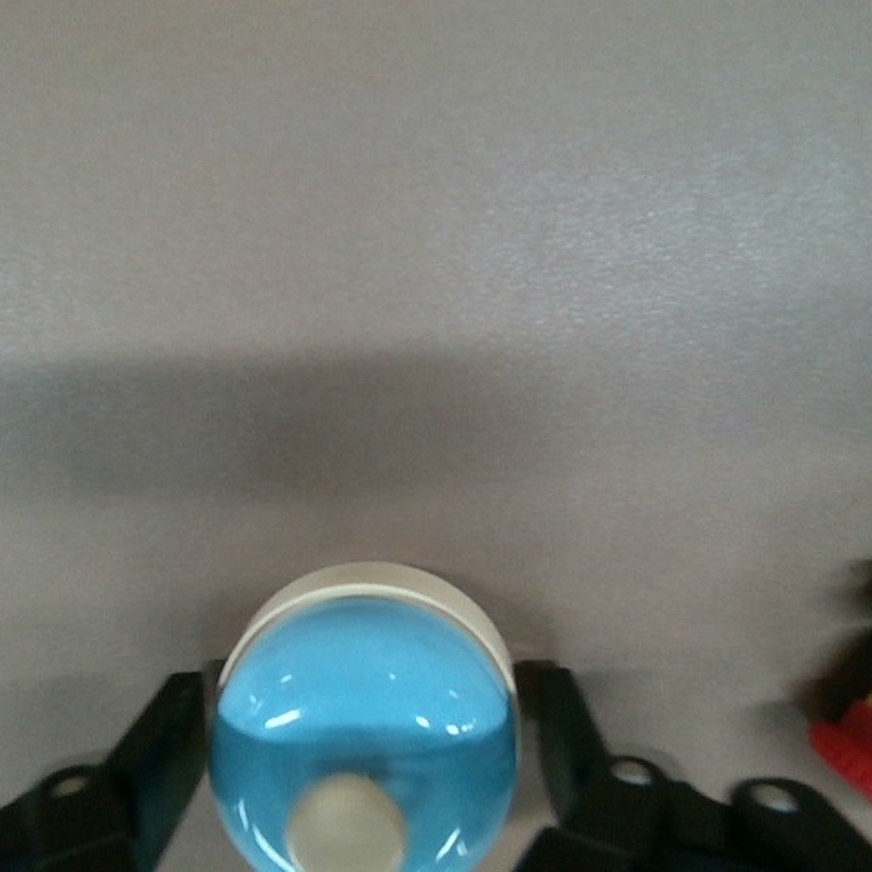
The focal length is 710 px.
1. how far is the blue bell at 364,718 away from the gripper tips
1.9 in
